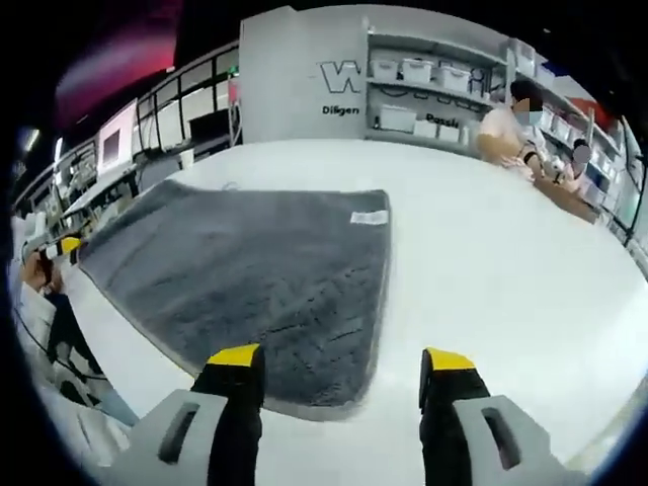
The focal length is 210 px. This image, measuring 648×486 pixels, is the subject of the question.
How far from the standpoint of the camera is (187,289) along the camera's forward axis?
0.652ft

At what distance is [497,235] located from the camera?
0.291 m

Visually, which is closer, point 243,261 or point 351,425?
point 351,425

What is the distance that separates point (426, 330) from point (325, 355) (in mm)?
92

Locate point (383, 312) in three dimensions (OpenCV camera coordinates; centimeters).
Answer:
(4.4, 5.5, 18.6)

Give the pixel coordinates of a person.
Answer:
[511, 137]

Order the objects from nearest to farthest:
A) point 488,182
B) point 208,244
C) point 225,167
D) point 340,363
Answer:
point 340,363 → point 208,244 → point 488,182 → point 225,167

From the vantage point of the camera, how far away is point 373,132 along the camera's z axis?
7.061 feet

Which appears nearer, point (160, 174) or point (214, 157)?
point (214, 157)

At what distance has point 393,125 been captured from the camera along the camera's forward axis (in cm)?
214.3

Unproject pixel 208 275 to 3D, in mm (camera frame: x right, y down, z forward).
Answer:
(-147, 28, 217)

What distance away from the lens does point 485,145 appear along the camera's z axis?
0.963m

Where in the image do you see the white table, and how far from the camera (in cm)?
(506, 263), 23.4 cm

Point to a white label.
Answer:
[369, 217]

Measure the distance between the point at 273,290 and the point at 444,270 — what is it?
0.630ft

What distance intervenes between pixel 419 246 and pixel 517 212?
363mm

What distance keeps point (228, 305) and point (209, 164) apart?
0.846 m

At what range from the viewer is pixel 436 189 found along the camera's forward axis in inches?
17.16

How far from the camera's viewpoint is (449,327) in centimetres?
16.9

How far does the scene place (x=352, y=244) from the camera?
0.254 m
